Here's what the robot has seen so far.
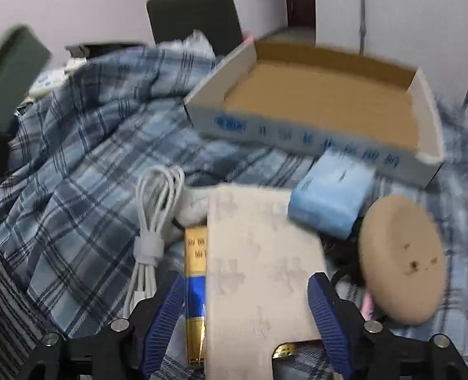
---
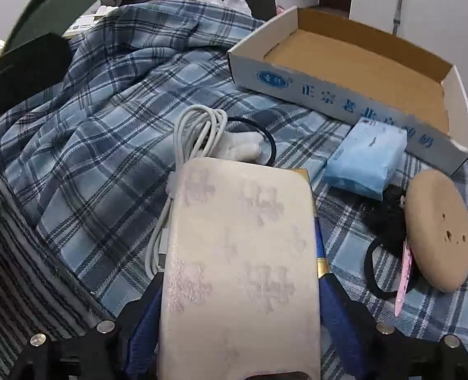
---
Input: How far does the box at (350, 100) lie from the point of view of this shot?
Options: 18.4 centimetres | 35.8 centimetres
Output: 18.4 centimetres
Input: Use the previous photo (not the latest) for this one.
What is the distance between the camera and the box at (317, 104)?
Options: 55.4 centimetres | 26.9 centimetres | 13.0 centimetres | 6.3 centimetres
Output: 26.9 centimetres
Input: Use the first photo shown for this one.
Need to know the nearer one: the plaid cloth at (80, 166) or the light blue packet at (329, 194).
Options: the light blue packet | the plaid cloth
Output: the light blue packet
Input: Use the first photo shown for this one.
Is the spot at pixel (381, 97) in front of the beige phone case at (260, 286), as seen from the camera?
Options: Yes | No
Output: No
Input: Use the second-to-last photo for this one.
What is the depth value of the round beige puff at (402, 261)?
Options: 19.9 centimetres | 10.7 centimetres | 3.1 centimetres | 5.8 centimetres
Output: 10.7 centimetres
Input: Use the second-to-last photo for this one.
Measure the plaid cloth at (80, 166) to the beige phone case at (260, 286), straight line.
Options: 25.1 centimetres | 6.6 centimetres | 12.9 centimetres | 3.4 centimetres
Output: 25.1 centimetres
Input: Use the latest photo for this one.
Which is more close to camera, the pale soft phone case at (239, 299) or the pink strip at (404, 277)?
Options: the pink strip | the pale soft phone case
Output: the pale soft phone case
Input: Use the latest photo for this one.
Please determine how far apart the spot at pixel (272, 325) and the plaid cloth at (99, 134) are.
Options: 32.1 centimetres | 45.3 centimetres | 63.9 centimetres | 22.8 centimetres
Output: 22.8 centimetres
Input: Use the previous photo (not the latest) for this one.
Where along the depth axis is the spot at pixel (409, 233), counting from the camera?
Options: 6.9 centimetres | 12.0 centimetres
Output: 12.0 centimetres
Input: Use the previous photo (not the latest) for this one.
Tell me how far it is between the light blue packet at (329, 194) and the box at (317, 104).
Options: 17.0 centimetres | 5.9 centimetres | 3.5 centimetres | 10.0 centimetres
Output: 17.0 centimetres
